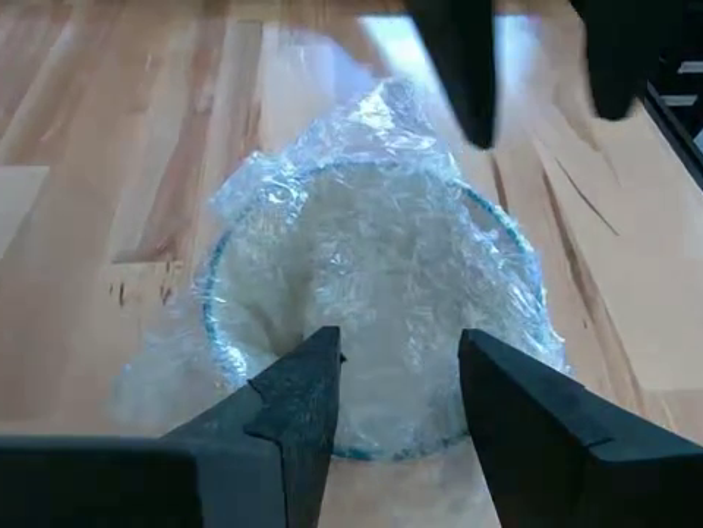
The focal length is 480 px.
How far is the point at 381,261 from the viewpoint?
0.116 metres

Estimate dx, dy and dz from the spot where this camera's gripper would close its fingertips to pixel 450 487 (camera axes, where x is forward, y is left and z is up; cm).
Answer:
(7.7, -2.8, -6.9)

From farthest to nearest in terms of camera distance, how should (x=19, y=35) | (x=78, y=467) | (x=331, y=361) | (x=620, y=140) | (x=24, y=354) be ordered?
(x=19, y=35) → (x=620, y=140) → (x=24, y=354) → (x=331, y=361) → (x=78, y=467)

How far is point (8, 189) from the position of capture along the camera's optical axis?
277 millimetres

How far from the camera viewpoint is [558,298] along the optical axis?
24.1cm

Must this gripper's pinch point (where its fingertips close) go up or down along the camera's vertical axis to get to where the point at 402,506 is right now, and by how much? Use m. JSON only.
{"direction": "down", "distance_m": 0.074}

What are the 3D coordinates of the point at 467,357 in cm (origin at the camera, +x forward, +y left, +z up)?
(9.6, -2.4, -1.9)

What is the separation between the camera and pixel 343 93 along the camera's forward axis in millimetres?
341

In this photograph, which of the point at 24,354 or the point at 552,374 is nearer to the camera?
the point at 552,374

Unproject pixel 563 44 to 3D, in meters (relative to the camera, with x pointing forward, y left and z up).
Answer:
(0.391, -0.176, 0.183)

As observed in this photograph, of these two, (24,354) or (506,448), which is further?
(24,354)

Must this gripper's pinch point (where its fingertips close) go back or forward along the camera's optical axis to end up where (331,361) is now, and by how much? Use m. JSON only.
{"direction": "back", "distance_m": 0.021}

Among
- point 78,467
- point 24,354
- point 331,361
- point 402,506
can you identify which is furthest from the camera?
point 24,354

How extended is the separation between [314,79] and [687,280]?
10.75 inches

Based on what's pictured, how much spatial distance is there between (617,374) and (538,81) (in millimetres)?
238

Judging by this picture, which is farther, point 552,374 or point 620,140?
point 620,140

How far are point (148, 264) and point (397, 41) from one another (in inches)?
10.64

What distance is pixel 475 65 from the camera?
0.346ft

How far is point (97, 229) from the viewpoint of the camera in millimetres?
260

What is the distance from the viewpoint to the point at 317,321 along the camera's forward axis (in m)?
0.115

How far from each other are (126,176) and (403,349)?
0.785 ft

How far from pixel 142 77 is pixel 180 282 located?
19.2 centimetres

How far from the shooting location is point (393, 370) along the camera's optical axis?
0.110 meters

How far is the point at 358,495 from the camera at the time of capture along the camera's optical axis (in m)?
0.184

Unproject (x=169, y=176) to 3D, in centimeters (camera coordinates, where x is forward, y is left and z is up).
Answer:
(28.6, 11.0, 5.2)

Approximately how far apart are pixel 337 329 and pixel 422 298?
0.023 m

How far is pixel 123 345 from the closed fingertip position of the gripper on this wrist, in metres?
0.162
